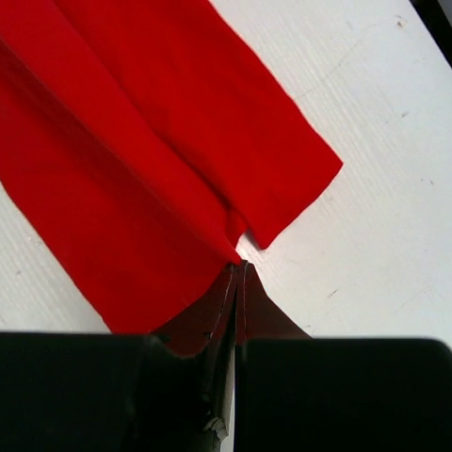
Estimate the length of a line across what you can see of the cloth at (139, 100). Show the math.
Actual size: about 19.6 cm
Opposite edges: (11, 197), (232, 31)
Size in the image = sqrt((232 - 11)^2 + (197 - 31)^2) = 276 px
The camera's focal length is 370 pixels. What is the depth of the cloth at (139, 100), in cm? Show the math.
Distance from the camera = focal length * actual size / size in the image = 370 * 19.6 / 276 = 26.3 cm
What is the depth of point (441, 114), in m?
0.324
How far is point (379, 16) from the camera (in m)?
0.317
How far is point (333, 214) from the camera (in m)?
0.296
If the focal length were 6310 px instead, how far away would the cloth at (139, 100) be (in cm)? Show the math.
Distance from the camera = focal length * actual size / size in the image = 6310 * 19.6 / 276 = 448.1 cm
